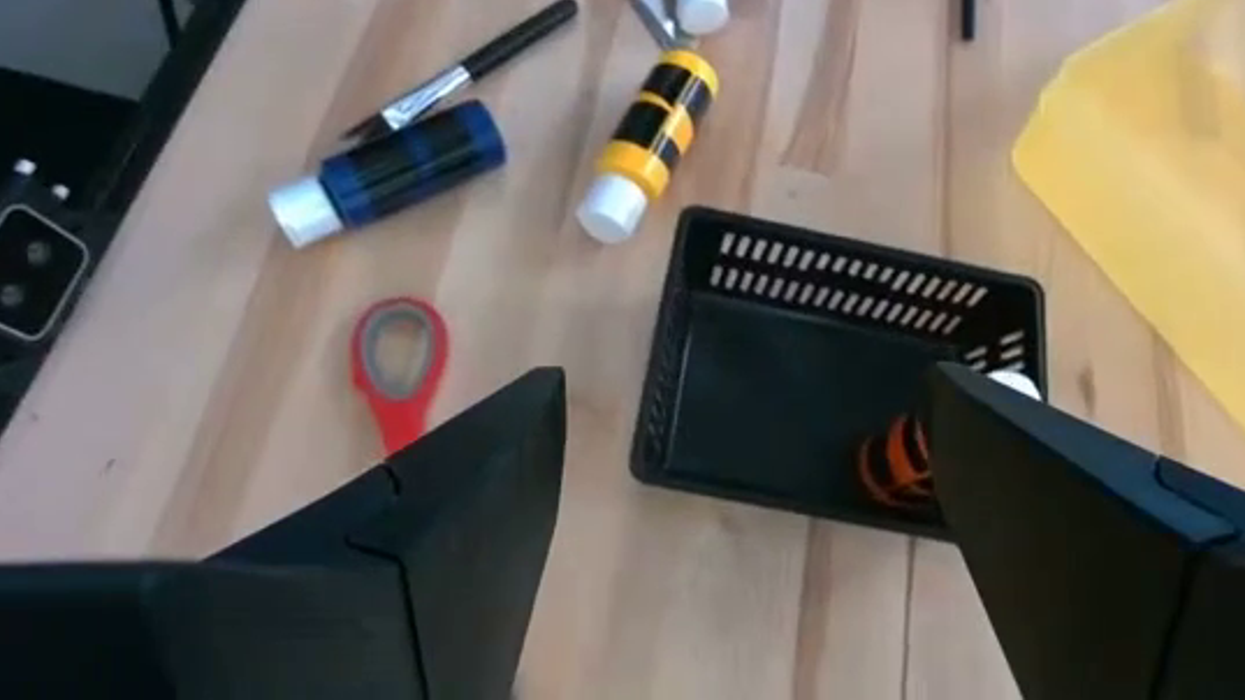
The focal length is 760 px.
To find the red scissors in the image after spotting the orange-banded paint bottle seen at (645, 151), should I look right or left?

left

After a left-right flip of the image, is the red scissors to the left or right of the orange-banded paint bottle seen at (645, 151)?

right

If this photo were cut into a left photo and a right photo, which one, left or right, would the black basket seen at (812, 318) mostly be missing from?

left

